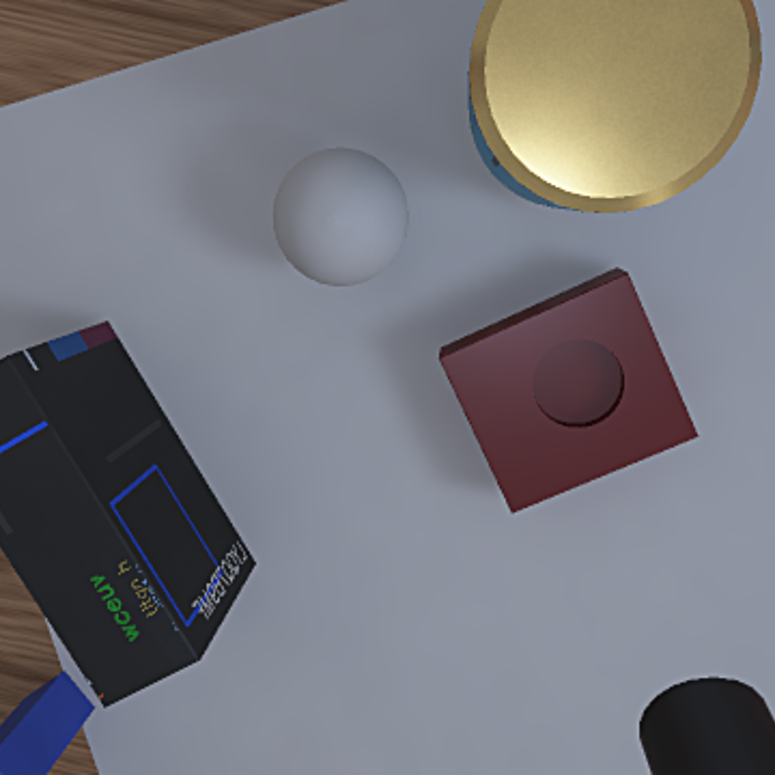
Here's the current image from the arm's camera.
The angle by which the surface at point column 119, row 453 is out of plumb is 0°.
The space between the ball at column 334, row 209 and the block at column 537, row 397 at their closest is 3.8 cm.
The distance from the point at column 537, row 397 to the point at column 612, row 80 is 13.9 cm.
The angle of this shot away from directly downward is 13°.
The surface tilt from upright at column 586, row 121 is 90°.
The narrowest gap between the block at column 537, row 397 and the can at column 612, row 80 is 2.6 cm.
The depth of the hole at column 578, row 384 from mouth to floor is 0.7 cm.
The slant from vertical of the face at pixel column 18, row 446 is 90°.
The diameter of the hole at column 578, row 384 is 3.3 cm.
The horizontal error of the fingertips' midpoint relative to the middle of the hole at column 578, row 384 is 6.2 cm.
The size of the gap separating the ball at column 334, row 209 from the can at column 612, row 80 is 3.0 cm.
